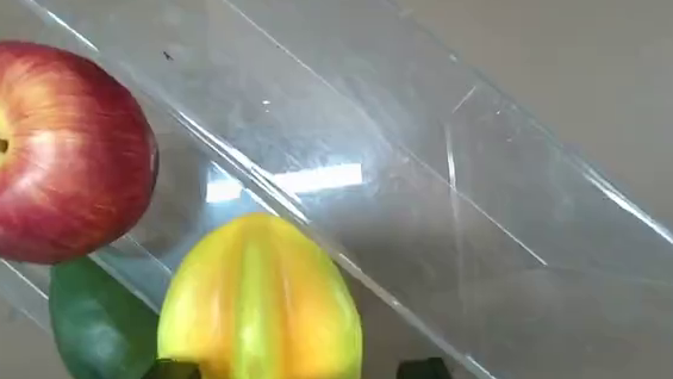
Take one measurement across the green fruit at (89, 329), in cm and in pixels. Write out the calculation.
Real size ≈ 4.7 cm
Endpoints: (63, 362), (125, 287)
Size in the image = √((125 - 63)² + (362 - 287)²) = 97 px
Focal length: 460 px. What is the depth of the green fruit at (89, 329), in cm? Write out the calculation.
Depth = focal length · real size / size in the image = 460 · 4.7 / 97 = 22.3 cm
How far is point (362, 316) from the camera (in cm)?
30.2
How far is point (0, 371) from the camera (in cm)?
31.5
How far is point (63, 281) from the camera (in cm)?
23.2
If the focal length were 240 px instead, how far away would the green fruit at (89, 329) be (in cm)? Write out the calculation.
Depth = focal length · real size / size in the image = 240 · 4.7 / 97 = 11.6 cm
